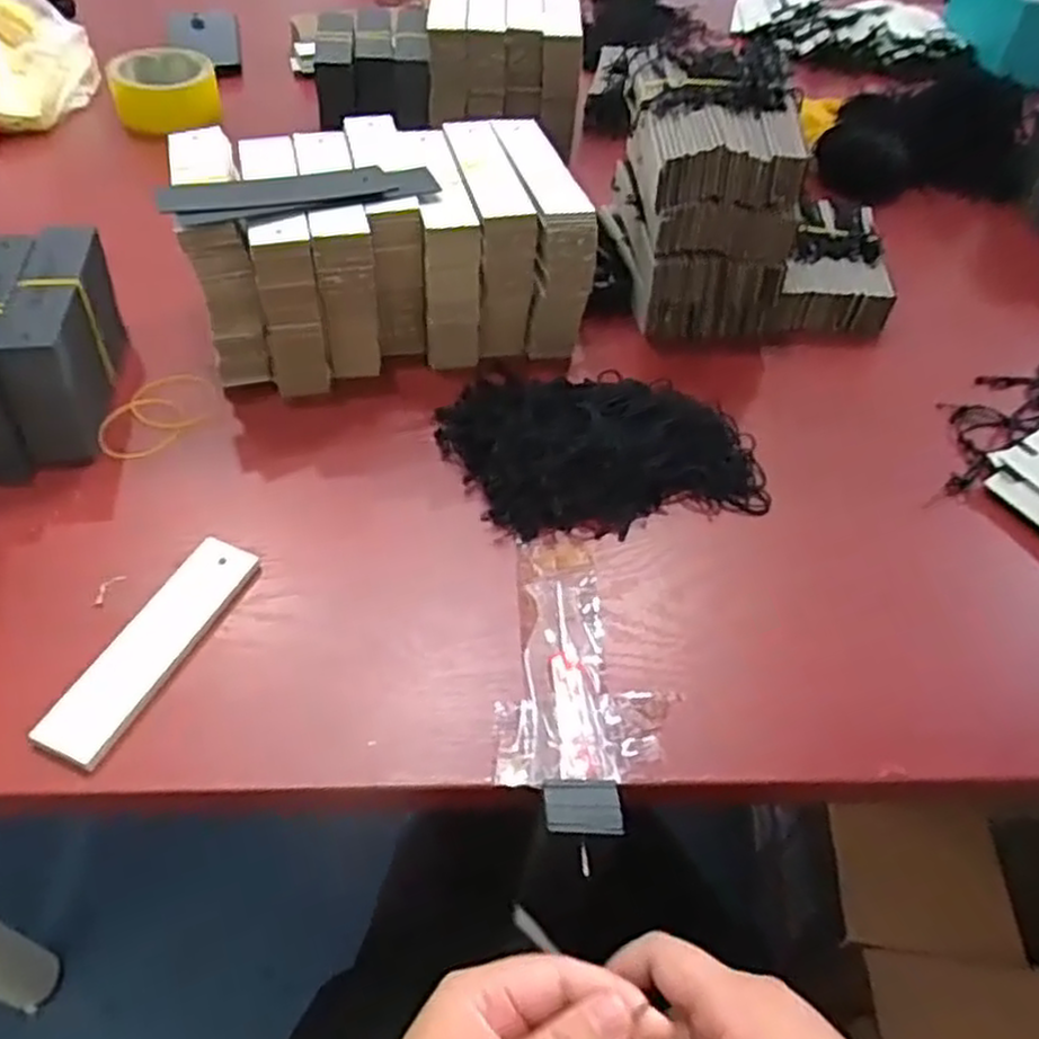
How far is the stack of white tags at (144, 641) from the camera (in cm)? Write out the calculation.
Edges: (243, 549), (56, 756)
True size ≈ 13.4 cm
Size in pixels = √((243 - 56)² + (756 - 549)²) = 279 px
Focal length ≈ 830 px
Depth = focal length · true size / size in pixels = 830 · 13.4 / 279 = 39.9 cm
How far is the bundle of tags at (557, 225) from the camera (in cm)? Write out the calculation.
Edges: (535, 120), (569, 358)
True size ≈ 16.7 cm
Size in pixels = √((569 - 535)² + (358 - 120)²) = 240 px
Depth = focal length · true size / size in pixels = 830 · 16.7 / 240 = 57.8 cm
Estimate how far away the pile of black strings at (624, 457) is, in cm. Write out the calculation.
Edges: (442, 458), (755, 449)
True size ≈ 18.7 cm
Size in pixels = √((755 - 442)² + (458 - 449)²) = 313 px
Depth = focal length · true size / size in pixels = 830 · 18.7 / 313 = 49.6 cm
